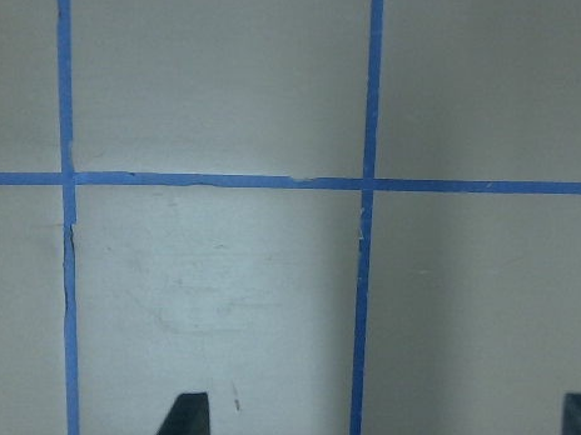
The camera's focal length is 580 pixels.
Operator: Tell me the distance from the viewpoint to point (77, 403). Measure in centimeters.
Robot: Close to 51.1 cm.
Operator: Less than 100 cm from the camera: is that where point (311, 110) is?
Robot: yes
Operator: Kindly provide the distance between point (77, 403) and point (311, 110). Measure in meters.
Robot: The distance is about 0.315 m.
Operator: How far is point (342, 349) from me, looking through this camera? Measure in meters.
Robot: About 0.499 m from the camera.
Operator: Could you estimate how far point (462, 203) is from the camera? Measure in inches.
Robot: About 18.7 in.
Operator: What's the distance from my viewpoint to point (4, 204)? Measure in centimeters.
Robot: I'd estimate 48.2 cm.
